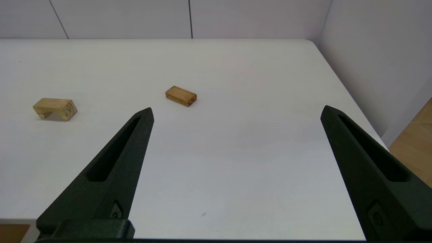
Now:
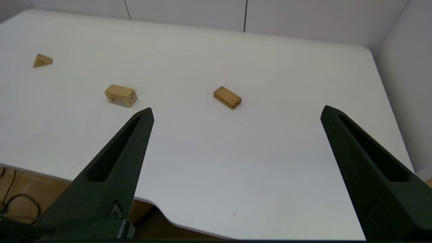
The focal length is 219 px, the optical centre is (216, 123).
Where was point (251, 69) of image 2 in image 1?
[203, 68]
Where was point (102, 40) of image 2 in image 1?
[34, 60]
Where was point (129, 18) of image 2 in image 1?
[67, 37]
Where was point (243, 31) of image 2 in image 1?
[191, 38]
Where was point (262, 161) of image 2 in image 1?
[228, 152]
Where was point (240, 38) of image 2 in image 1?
[189, 44]
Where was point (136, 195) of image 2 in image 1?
hidden
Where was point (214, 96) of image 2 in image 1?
[167, 96]
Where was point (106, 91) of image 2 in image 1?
[35, 106]
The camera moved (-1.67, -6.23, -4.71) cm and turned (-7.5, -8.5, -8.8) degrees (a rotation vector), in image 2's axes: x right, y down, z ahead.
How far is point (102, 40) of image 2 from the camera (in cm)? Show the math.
Same point in image 1: (34, 60)
Lens distortion: small
Without the rotation = (34, 60) rotated by (7.5, 8.5, 8.8) degrees = (88, 12)
Disparity in y = 12 - 40 = -28 px
Pixels from centre = 12 - 123 = -111 px
Depth = (focal length × move down - pixels from centre × move ahead) / disparity = (219 × (-6.23) - (-111) × (-4.71)) / (-28) = (-1364.37 - 522.81) / (-28) = -1887.18 / (-28) = 67.4 cm
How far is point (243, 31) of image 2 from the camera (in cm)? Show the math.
Same point in image 1: (191, 38)
Lens distortion: small
Without the rotation = (191, 38) rotated by (7.5, 8.5, 8.8) degrees = (239, 3)
Disparity in y = 3 - 31 = -28 px
Pixels from centre = 3 - 123 = -120 px
Depth = (focal length × move down - pixels from centre × move ahead) / disparity = (219 × (-6.23) - (-120) × (-4.71)) / (-28) = (-1364.37 - 565.2) / (-28) = -1929.57 / (-28) = 68.9 cm
